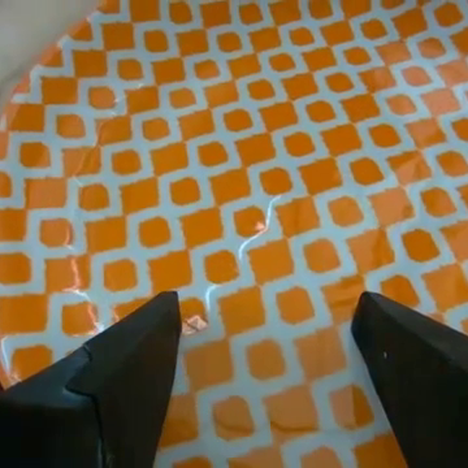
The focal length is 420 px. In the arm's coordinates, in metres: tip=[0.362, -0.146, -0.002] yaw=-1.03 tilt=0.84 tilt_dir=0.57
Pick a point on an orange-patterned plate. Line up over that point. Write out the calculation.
Orange-patterned plate: pixel (268, 156)
Where the gripper would land: (270, 316)
Error right in the picture ≈ 0.001 m
Error up in the picture ≈ 0.053 m
Picture right, in the arm's axes = (cos(yaw), sin(yaw)) = (cos(-1.03), sin(-1.03)) = (0.515, -0.857)
Picture up, in the arm's axes = (-sin(yaw), cos(yaw)) = (0.857, 0.515)
Move = error right * picture right + error up * picture up = 0.001 * (0.515, -0.857) + 0.053 * (0.857, 0.515) = (0.046, 0.026) m
New position = tip + move = (0.362, -0.146) + (0.046, 0.026) = (0.408, -0.120) m
Length of the move = sqrt(0.046^2 + 0.026^2) = 0.053 m
Lined up before the move (within 0.02 m)? 0.053 >= 0.02, so no
